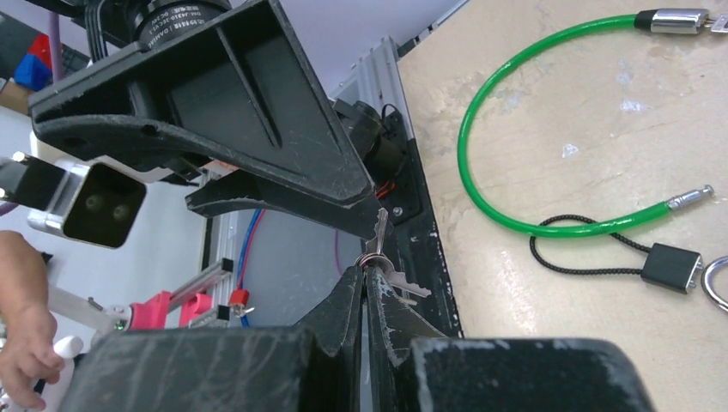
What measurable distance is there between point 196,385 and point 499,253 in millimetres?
426

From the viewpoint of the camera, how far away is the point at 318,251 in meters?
0.636

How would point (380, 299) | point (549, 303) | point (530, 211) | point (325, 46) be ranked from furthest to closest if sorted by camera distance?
1. point (325, 46)
2. point (530, 211)
3. point (549, 303)
4. point (380, 299)

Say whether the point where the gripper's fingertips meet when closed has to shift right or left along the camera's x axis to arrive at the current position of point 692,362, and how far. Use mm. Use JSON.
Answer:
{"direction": "right", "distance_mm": 251}

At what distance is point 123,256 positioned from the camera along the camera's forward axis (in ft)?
7.787

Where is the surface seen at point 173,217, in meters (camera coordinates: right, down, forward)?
(-1.457, 0.048, 2.740)

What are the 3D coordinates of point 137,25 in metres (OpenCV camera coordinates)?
(-0.113, -0.090, 0.179)

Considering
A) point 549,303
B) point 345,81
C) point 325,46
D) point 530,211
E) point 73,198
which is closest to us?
point 73,198

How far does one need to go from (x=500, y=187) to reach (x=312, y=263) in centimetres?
34.0

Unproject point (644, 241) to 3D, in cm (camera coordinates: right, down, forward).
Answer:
(24.6, 2.7, 33.1)

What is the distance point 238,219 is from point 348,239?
40.0cm

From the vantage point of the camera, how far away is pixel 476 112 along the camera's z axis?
0.513m

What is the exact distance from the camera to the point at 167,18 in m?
0.170

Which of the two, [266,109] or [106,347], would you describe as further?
[266,109]

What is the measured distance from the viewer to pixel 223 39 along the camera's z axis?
0.135 m

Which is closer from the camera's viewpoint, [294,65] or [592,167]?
[294,65]

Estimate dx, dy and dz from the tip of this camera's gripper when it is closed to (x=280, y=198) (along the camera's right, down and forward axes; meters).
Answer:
(-0.046, -0.033, 0.050)

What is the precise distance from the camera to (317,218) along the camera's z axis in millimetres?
192

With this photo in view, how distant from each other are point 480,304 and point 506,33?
37.7cm

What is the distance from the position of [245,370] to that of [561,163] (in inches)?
17.39

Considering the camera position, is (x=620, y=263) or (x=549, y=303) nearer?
(x=620, y=263)

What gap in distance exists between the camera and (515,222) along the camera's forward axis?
1.329ft

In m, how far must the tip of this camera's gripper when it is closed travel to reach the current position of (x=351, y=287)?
0.038

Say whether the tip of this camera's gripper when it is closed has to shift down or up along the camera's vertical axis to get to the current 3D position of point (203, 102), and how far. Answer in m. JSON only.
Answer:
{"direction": "up", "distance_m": 0.068}

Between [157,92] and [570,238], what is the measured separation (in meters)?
0.375

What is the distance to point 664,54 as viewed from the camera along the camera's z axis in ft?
1.221

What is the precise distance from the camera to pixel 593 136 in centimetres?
39.3
